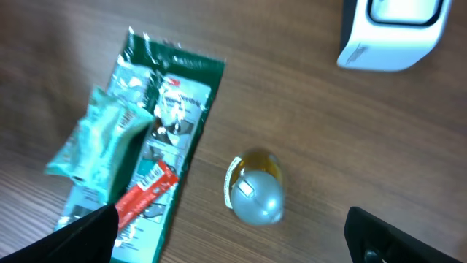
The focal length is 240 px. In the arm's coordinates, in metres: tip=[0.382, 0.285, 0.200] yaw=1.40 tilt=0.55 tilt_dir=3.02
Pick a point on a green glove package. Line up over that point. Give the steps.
Green glove package: pixel (166, 79)
Where the gripper would land: (233, 199)
Error right in the picture ≈ -0.092 m
Error up in the picture ≈ 0.126 m
Picture right, in the arm's axes = (cos(yaw), sin(yaw)) = (cos(1.40), sin(1.40)) = (0.170, 0.985)
Picture up, in the arm's axes = (-sin(yaw), cos(yaw)) = (-0.985, 0.170)
Move = error right · picture right + error up · picture up = -0.092 · (0.170, 0.985) + 0.126 · (-0.985, 0.170) = (-0.140, -0.069) m
Goal = tip + move = (0.382, 0.285) + (-0.140, -0.069) = (0.242, 0.216) m
Distance to move = √((-0.140)² + (-0.069)²) = 0.156 m
Lined up before the move (within 0.02 m)? 0.156 ≥ 0.02, so no
